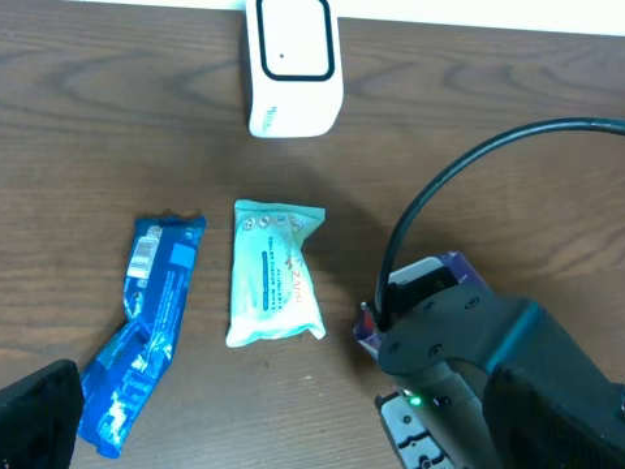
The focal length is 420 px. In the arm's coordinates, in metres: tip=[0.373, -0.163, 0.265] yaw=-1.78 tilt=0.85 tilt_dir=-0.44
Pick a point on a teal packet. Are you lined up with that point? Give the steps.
Teal packet: pixel (275, 312)
Where the gripper would land if lowered straight down: (192, 393)
Error right in the image ≈ 0.058 m
Error up in the image ≈ 0.062 m
Image right, in the arm's axes = (cos(yaw), sin(yaw)) = (cos(-1.78), sin(-1.78)) = (-0.208, -0.978)
Image up, in the arm's axes = (-sin(yaw), cos(yaw)) = (0.978, -0.208)
Move = error right · image right + error up · image up = 0.058 · (-0.208, -0.978) + 0.062 · (0.978, -0.208) = (0.049, -0.070) m
New position = tip + move = (0.373, -0.163) + (0.049, -0.070) = (0.422, -0.233) m
Length of the move = √(0.049² + (-0.070)²) = 0.085 m
Lined up (within 0.02 m)? 0.085 ≥ 0.02, so no
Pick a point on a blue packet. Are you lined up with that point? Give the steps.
Blue packet: pixel (123, 375)
Where the gripper would land if lowered straight down: (192, 393)
Error right in the image ≈ -0.053 m
Error up in the image ≈ 0.011 m
Image right, in the arm's axes = (cos(yaw), sin(yaw)) = (cos(-1.78), sin(-1.78)) = (-0.208, -0.978)
Image up, in the arm's axes = (-sin(yaw), cos(yaw)) = (0.978, -0.208)
Move = error right · image right + error up · image up = -0.053 · (-0.208, -0.978) + 0.011 · (0.978, -0.208) = (0.022, 0.050) m
New position = tip + move = (0.373, -0.163) + (0.022, 0.050) = (0.395, -0.113) m
Length of the move = √(0.022² + 0.050²) = 0.055 m
Lined up (within 0.02 m)? 0.055 ≥ 0.02, so no
